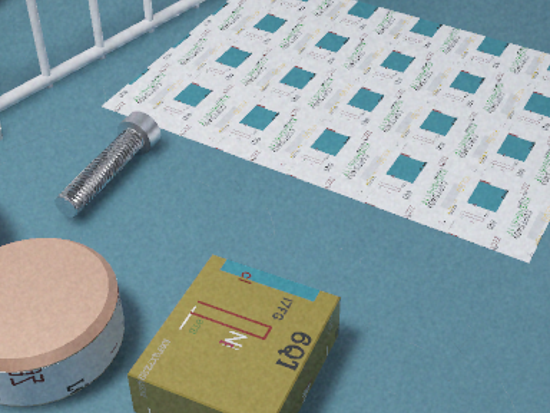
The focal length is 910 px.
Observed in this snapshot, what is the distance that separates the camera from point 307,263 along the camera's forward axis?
503 millimetres

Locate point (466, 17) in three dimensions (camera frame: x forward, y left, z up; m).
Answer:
(0.692, -0.147, 0.145)

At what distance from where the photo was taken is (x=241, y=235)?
51.9 cm

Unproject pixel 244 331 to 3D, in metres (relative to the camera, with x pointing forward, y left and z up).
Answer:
(0.429, 0.014, -0.059)

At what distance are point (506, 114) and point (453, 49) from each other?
8.2 centimetres

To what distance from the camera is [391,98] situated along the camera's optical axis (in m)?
0.615

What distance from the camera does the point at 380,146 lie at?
0.577 meters

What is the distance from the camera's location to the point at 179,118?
1.971 ft

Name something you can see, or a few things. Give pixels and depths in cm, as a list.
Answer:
- box (237, 357): 41.8 cm
- can (32, 321): 42.9 cm

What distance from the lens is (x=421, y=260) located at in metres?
0.504

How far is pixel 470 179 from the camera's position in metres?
0.553

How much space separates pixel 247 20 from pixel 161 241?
9.50 inches

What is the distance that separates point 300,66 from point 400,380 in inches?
10.83

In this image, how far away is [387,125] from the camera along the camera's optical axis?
1.946 feet
